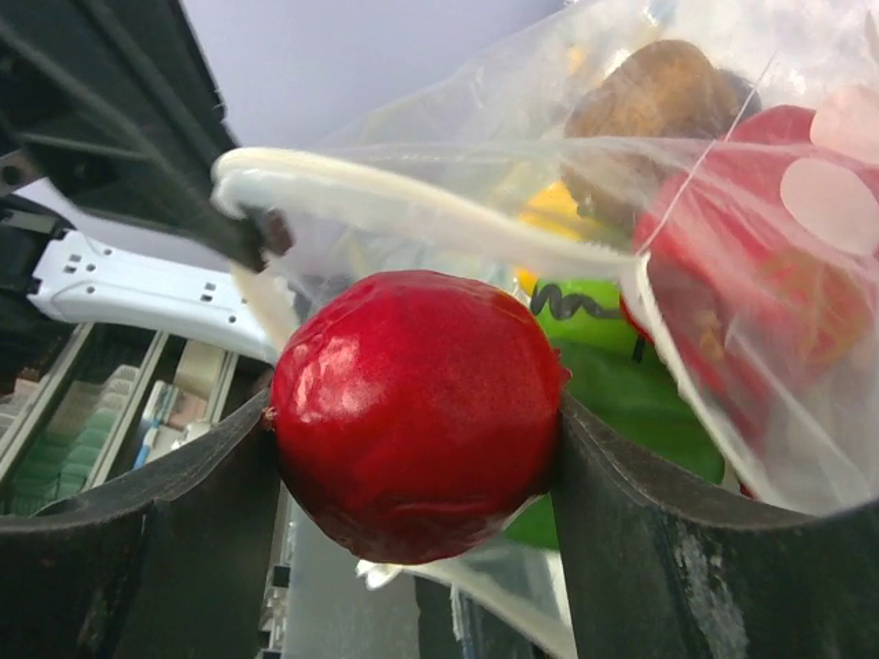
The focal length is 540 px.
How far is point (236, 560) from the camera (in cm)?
9.7
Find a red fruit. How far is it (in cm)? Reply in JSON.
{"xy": [416, 391], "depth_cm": 10.7}
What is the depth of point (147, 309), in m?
0.419
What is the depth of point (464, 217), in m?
0.109
